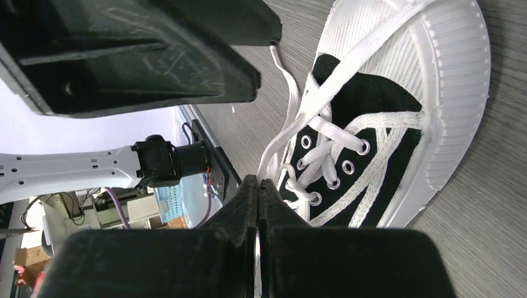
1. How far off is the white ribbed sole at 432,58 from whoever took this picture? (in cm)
around 11.1 cm
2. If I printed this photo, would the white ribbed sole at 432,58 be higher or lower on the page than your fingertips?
higher
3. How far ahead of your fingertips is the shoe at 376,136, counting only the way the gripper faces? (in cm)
around 0.9 cm
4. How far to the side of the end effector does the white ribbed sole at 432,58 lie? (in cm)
7.3 cm right
